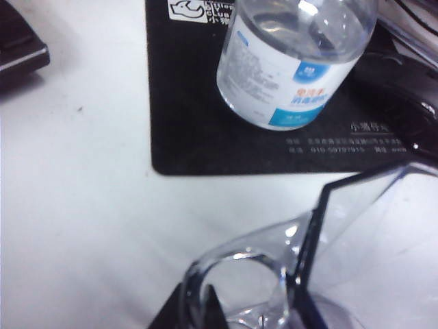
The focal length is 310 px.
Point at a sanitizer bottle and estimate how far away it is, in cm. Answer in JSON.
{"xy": [294, 57], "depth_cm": 16.8}
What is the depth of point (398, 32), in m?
0.32
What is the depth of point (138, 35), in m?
0.24
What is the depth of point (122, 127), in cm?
19.7
